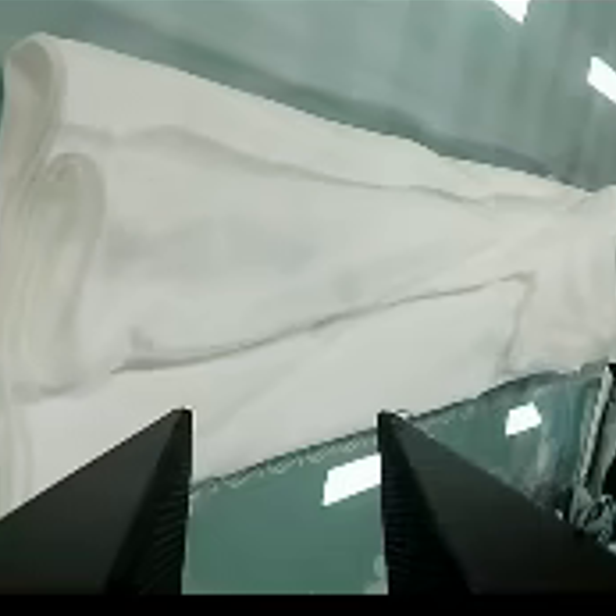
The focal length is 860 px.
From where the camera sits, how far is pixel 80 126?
240mm

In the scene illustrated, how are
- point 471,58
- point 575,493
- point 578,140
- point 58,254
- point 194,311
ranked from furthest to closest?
point 575,493, point 578,140, point 471,58, point 194,311, point 58,254

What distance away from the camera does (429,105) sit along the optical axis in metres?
0.458

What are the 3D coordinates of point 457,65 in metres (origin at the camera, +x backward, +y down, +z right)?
(-0.477, -0.135, 0.083)

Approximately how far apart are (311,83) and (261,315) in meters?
0.100

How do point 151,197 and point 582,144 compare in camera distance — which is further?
point 582,144

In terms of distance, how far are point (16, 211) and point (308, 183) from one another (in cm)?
14.1

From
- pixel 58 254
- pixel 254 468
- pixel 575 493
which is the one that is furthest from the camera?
pixel 575 493

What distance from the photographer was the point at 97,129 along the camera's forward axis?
0.809ft

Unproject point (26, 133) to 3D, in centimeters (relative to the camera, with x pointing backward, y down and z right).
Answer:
(-24.2, -5.0, -8.0)

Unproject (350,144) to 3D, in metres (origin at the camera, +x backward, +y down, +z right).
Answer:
(-0.381, -0.073, 0.019)

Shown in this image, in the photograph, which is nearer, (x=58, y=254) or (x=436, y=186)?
(x=58, y=254)

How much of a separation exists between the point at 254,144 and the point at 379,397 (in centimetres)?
19.4

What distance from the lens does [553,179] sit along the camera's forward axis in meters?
0.668

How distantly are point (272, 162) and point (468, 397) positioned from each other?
1.018 feet

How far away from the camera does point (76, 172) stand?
0.241 metres

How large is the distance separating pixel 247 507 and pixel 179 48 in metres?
0.207

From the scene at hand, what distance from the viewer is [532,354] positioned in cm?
64.4

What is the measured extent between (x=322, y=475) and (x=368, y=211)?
0.460 feet

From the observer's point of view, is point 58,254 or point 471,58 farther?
point 471,58

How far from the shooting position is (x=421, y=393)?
0.520 m

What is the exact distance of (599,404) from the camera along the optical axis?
99.8 cm

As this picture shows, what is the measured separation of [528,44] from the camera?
56.1 centimetres
